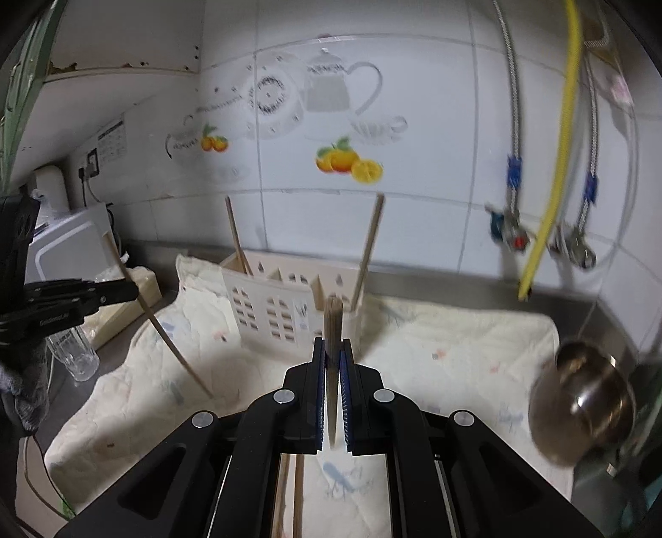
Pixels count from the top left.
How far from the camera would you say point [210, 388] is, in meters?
It's roughly 0.316 meters from the lens.

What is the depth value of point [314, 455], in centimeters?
Roughly 23.6 centimeters.

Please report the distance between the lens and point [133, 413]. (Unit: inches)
Around 9.8 inches.

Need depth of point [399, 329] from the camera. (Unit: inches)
15.8 inches from the camera.

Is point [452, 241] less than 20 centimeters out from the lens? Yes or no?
no

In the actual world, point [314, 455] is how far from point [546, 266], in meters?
It's about 0.440 meters.

